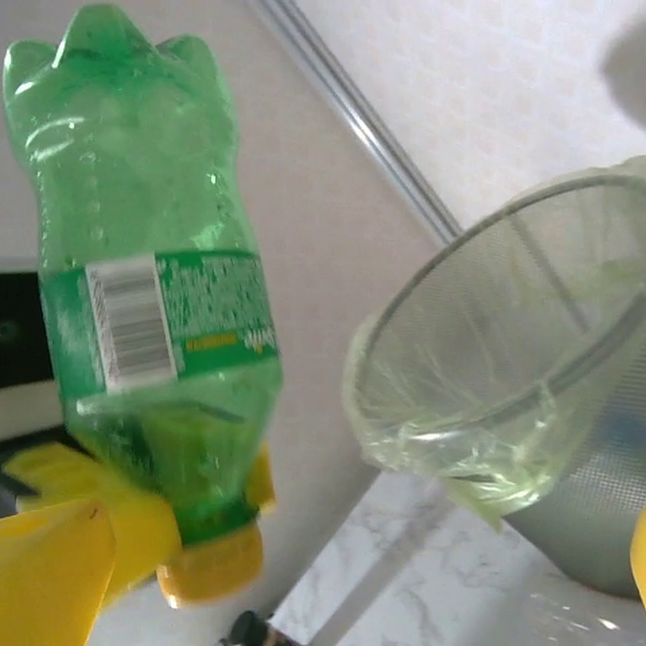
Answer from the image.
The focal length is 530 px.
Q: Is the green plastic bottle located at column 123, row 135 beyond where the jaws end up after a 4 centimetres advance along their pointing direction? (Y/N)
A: Y.
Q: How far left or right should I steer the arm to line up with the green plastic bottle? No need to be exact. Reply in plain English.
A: For the green plastic bottle: 6 centimetres left.
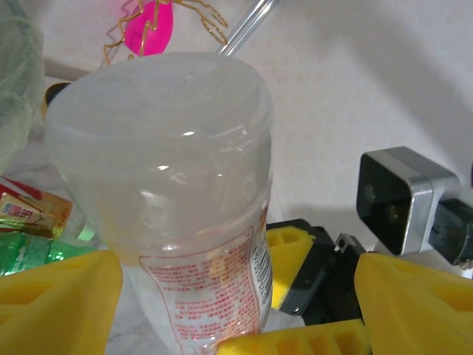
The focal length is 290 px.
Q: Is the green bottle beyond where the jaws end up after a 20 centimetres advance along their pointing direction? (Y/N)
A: N.
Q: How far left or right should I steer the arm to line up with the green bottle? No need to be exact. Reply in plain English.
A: For the green bottle: 23 centimetres left.
